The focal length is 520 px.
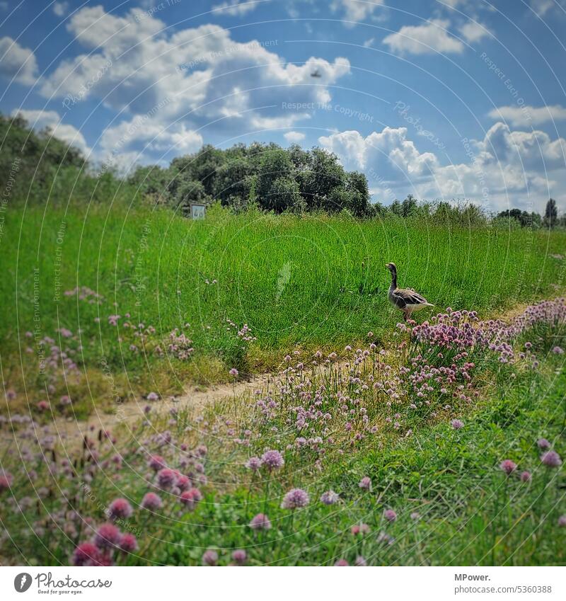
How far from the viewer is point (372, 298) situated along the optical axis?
5.69 m

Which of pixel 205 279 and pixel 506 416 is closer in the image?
pixel 506 416

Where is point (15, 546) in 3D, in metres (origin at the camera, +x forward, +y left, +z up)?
(3.32, 1.71, -1.57)

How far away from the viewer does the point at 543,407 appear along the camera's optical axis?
395cm

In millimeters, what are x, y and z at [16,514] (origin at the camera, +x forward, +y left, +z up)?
(3367, 1723, -1382)

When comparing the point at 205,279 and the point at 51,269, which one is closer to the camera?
the point at 51,269

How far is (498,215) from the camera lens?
5.14m

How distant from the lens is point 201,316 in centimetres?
490

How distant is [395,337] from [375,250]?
0.98m

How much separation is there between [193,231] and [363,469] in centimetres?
262

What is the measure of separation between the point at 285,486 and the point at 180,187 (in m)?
2.69

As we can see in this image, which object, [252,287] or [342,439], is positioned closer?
[342,439]

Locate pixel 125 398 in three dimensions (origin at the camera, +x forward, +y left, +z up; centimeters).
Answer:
(388, 117, -73)

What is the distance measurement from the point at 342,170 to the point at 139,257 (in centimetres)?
212

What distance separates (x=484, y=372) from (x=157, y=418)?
3.01m

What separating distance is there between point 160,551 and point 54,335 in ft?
5.46

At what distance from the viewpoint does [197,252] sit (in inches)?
197

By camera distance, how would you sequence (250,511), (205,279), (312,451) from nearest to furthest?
(250,511)
(312,451)
(205,279)

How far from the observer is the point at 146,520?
3.23m

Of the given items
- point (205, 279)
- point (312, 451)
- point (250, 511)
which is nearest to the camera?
point (250, 511)

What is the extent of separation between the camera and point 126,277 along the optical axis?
411 centimetres

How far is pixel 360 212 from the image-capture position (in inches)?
213

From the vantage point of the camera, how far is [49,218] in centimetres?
384
